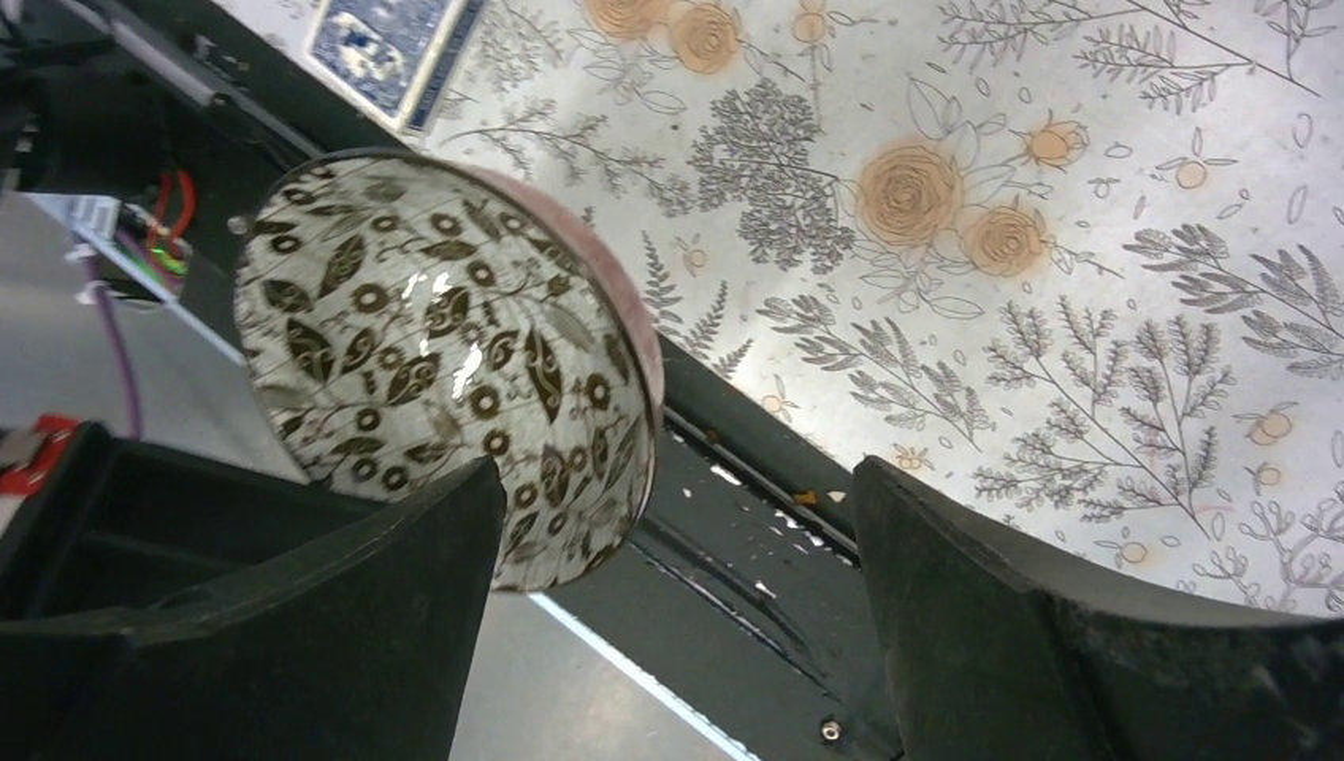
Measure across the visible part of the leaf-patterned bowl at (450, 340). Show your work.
Physical size ≈ 11.3 cm
Edge pixels: (250, 231), (652, 470)
Size in pixels = sqrt((652 - 250)^2 + (470 - 231)^2) = 468 px
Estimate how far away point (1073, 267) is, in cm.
26.2
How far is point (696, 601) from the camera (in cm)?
33.8
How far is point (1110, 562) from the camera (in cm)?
28.1
